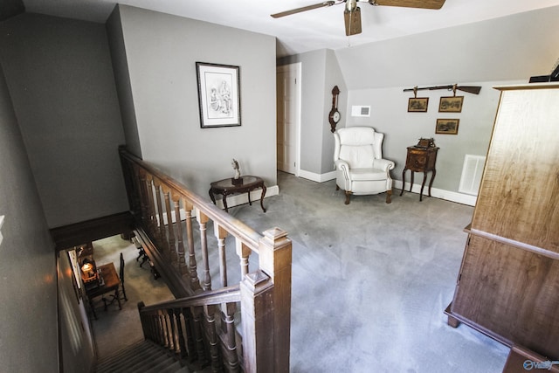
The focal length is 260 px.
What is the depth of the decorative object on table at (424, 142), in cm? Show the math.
Edge pixels: (415, 145), (435, 145)
True span ≈ 29.5 cm
Span in pixels = 435 - 415 = 20 px
Distance from the camera = focal length * true span / span in pixels = 260 * 29.5 / 20 = 383.5 cm
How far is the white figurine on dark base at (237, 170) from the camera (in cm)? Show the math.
Edge pixels: (235, 158), (235, 185)
True span ≈ 33.9 cm
Span in pixels = 185 - 158 = 27 px
Distance from the camera = focal length * true span / span in pixels = 260 * 33.9 / 27 = 326.4 cm
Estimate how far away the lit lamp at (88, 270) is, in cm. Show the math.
Edge pixels: (86, 258), (89, 279)
True span ≈ 35.7 cm
Span in pixels = sqrt((89 - 86)^2 + (279 - 258)^2) = 21 px
Distance from the camera = focal length * true span / span in pixels = 260 * 35.7 / 21 = 442.0 cm
